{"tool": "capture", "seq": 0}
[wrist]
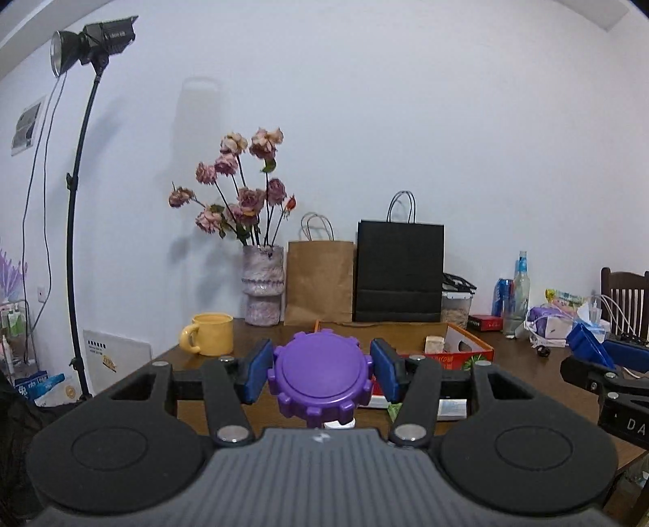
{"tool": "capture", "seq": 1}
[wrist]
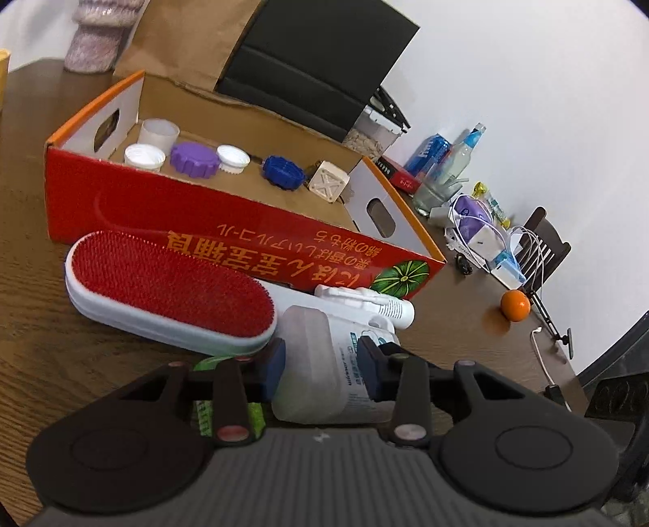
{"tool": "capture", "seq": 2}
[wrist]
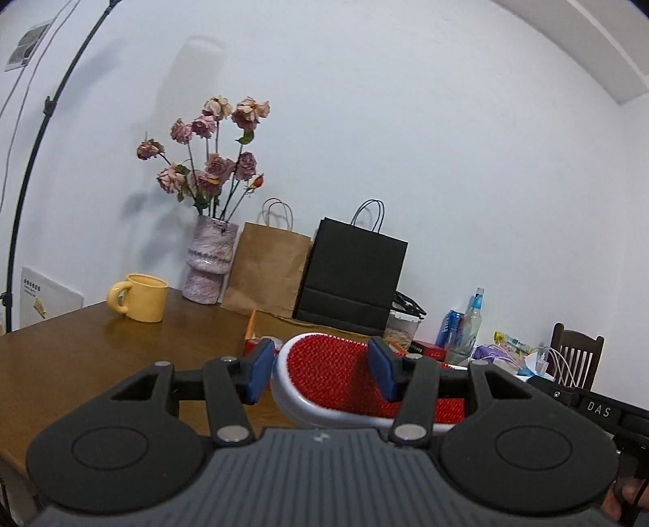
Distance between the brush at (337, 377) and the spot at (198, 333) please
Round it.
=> about 51 centimetres
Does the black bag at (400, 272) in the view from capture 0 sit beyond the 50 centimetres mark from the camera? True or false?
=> true
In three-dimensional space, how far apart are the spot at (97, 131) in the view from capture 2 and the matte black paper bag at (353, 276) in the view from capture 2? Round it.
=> about 110 centimetres
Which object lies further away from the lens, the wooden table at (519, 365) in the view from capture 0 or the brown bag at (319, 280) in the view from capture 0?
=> the brown bag
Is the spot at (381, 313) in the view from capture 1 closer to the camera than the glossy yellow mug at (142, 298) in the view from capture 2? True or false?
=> true
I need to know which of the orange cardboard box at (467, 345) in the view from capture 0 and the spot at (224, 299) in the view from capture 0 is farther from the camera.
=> the spot at (224, 299) in the view from capture 0
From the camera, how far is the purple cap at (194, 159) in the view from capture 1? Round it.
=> about 27 centimetres
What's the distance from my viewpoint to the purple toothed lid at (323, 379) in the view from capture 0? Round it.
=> about 13 centimetres
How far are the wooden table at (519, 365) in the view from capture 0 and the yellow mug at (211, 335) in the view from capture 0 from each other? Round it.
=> about 69 centimetres
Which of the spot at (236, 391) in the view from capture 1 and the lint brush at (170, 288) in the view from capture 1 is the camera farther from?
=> the lint brush at (170, 288) in the view from capture 1
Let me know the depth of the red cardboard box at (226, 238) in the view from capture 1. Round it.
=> about 18 centimetres
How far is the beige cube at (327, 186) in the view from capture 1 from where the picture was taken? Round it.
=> about 39 centimetres
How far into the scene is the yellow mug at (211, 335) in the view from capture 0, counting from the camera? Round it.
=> about 60 centimetres
